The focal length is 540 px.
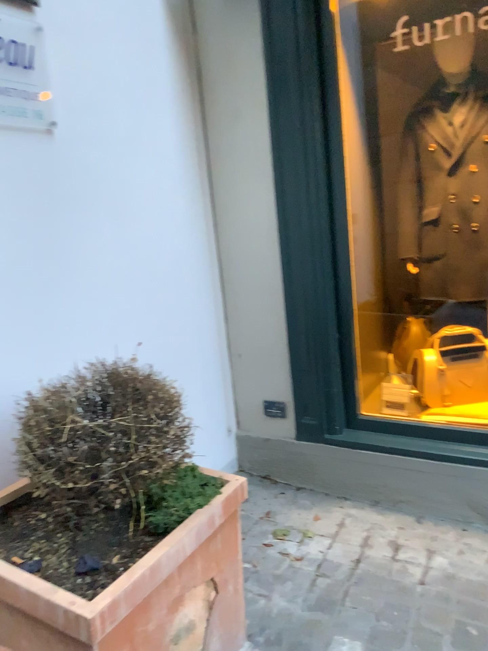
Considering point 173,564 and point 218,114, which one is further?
point 218,114

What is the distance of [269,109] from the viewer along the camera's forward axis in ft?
7.17

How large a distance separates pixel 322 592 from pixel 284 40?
200 centimetres

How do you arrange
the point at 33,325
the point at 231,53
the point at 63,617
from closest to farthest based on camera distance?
the point at 63,617 < the point at 33,325 < the point at 231,53

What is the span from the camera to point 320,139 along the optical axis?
215cm

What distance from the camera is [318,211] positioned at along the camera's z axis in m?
2.21

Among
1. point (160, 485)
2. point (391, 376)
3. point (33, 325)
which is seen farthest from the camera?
point (391, 376)

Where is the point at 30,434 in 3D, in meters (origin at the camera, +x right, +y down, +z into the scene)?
(-0.46, 0.25, 1.16)

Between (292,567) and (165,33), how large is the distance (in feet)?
6.83

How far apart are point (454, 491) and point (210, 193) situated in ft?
5.16

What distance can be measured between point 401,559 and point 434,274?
125 centimetres

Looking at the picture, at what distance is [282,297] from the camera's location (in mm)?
2330

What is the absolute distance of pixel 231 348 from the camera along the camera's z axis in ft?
8.18

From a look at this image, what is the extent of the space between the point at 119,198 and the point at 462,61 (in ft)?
7.65

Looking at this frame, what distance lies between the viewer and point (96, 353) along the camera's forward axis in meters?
1.83

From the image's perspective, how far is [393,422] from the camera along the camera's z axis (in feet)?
7.34

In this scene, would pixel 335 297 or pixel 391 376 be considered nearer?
pixel 335 297

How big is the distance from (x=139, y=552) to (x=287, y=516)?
44.2 inches

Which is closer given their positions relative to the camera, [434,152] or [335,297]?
[335,297]

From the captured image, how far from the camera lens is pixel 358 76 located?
11.6ft

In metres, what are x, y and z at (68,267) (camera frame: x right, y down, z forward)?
(-0.56, -0.16, 1.72)

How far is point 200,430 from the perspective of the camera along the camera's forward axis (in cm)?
240

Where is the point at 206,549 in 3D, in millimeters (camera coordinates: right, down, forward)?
(-90, 560, 1303)
